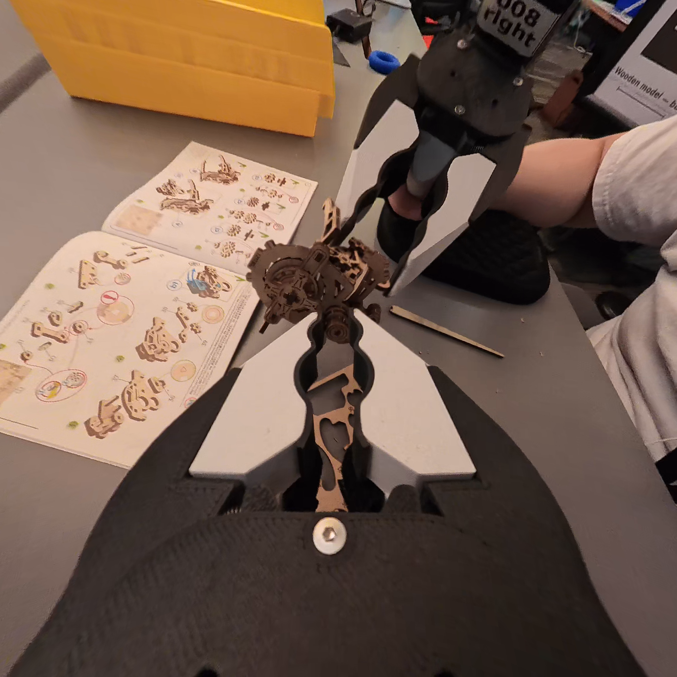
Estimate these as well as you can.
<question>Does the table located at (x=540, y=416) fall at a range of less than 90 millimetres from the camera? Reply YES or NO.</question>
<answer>NO</answer>
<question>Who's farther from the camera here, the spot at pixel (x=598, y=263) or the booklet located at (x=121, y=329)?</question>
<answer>the spot at pixel (x=598, y=263)</answer>
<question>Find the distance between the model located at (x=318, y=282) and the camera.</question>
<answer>approximately 142 millimetres</answer>
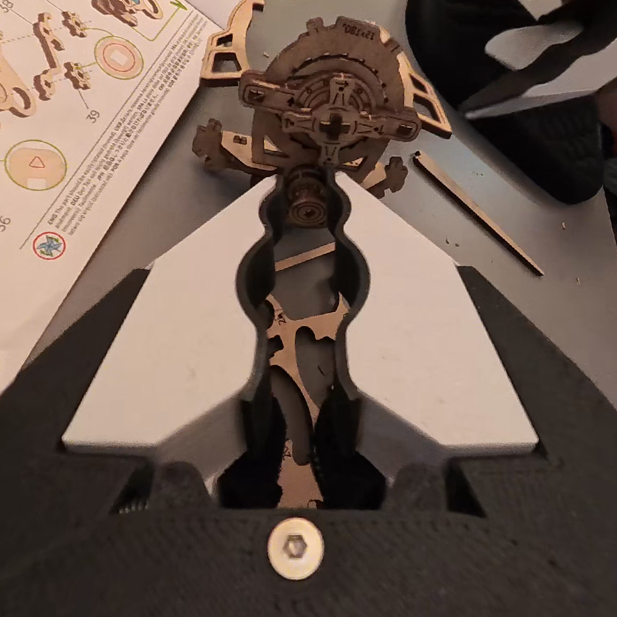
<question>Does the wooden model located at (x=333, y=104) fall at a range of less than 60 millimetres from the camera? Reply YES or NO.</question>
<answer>NO</answer>
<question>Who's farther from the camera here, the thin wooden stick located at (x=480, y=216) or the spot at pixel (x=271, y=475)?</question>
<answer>the thin wooden stick located at (x=480, y=216)</answer>
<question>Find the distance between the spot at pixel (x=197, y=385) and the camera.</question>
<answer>approximately 76 millimetres</answer>
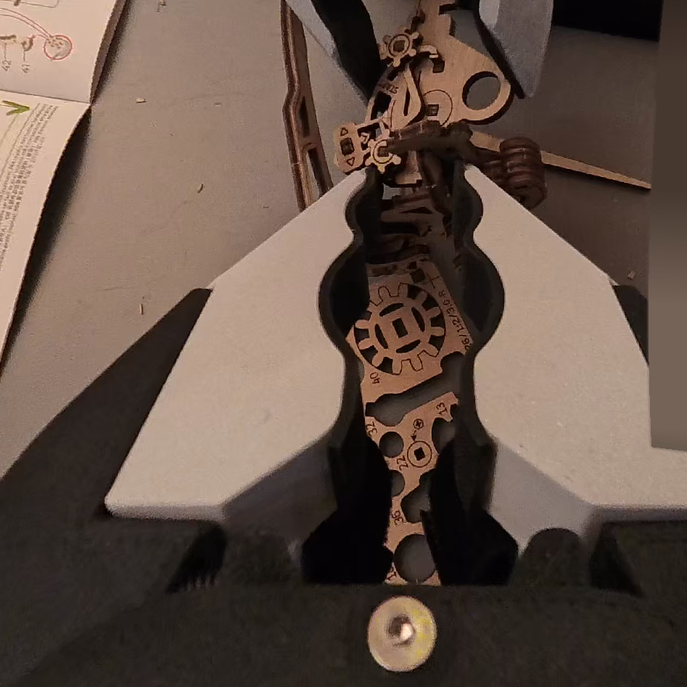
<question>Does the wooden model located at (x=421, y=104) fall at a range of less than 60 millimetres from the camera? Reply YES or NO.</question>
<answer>NO</answer>
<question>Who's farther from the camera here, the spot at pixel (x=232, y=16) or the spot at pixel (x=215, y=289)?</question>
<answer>the spot at pixel (x=232, y=16)</answer>
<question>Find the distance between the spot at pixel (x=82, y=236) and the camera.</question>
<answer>approximately 209 millimetres</answer>
